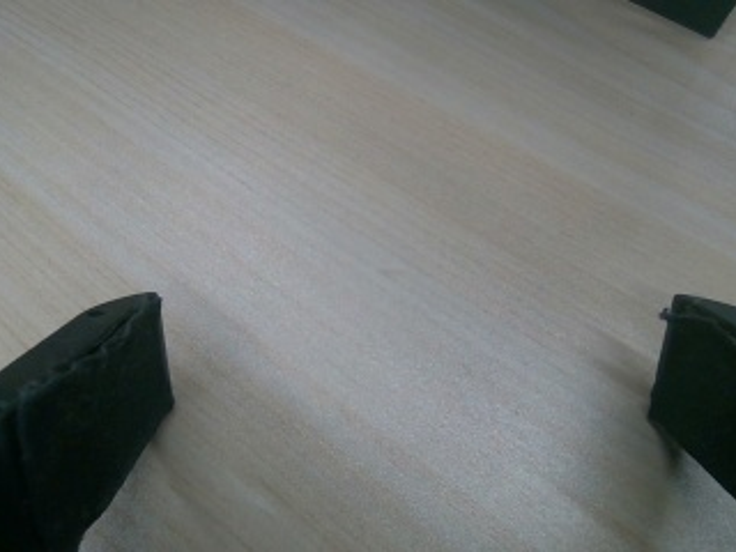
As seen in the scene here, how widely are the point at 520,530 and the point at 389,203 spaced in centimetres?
7.3

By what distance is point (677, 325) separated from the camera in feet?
0.251

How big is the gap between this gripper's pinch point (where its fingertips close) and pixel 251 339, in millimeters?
34

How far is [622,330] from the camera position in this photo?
0.347 feet

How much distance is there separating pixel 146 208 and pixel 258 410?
56 millimetres

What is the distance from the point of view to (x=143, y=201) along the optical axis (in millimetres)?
118

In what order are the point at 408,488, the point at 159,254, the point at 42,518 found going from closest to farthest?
the point at 42,518, the point at 408,488, the point at 159,254

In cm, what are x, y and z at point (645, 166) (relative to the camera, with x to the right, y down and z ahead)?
(6.9, -2.7, 12.5)

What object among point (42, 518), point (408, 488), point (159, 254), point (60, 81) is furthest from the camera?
point (60, 81)

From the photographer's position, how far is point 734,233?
0.383 feet

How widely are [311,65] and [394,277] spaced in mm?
69

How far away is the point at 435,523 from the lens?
89 millimetres

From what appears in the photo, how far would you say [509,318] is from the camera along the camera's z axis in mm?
107

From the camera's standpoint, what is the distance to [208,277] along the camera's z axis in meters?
0.110

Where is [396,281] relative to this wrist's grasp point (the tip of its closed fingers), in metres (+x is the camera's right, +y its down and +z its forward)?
(-0.001, -0.005, -0.003)

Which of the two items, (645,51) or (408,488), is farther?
(645,51)

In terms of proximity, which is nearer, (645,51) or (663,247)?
(663,247)

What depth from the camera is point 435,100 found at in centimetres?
13.4

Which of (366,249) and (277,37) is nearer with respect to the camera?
(366,249)

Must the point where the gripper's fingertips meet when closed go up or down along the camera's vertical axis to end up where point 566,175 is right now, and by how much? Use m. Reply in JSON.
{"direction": "up", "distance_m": 0.031}

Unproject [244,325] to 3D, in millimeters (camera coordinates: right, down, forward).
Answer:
(-26, 10, 105)

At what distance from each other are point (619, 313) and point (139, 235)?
0.108 meters

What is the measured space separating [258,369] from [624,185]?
96 mm

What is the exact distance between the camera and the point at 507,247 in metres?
0.114

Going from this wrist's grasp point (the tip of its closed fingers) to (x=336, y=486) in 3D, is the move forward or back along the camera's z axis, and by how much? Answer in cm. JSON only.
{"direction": "back", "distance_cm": 2.1}

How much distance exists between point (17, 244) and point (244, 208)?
0.052m

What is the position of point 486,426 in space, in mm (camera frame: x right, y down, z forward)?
(23, 29, 97)
